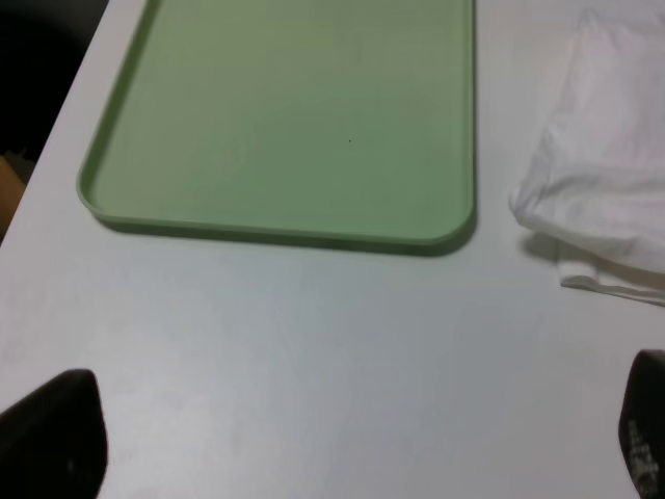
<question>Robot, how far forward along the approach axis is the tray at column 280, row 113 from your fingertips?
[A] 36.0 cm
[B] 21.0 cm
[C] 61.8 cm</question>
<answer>[A] 36.0 cm</answer>
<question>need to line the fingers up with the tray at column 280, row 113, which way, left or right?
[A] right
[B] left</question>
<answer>[B] left</answer>
